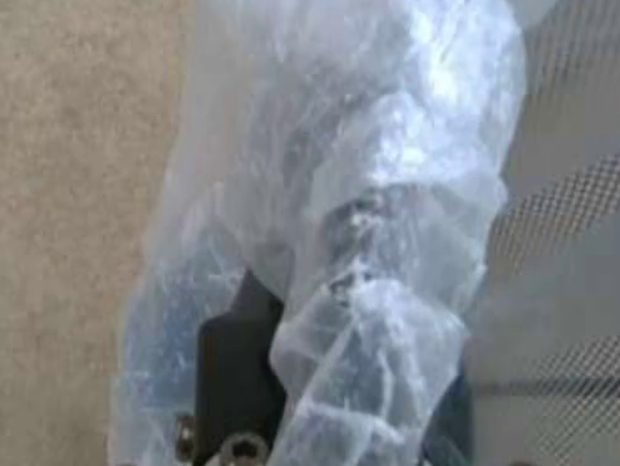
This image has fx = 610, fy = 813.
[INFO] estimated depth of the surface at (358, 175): 10.5 centimetres.
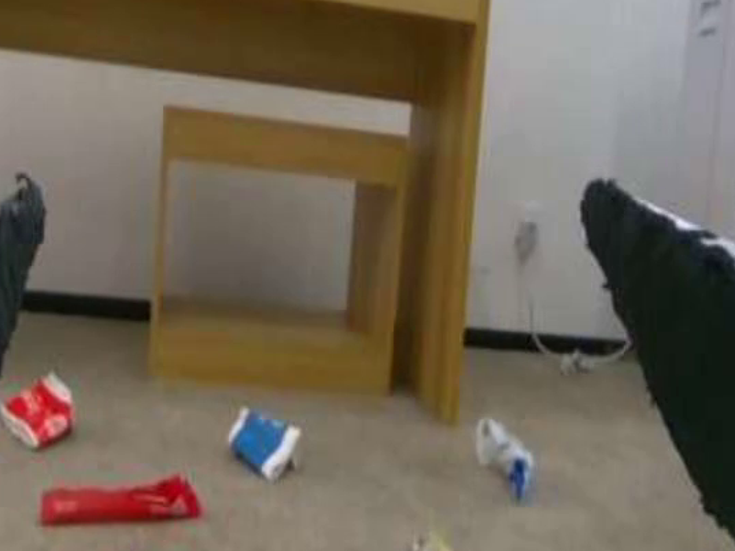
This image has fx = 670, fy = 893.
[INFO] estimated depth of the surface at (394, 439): 141.9 centimetres.
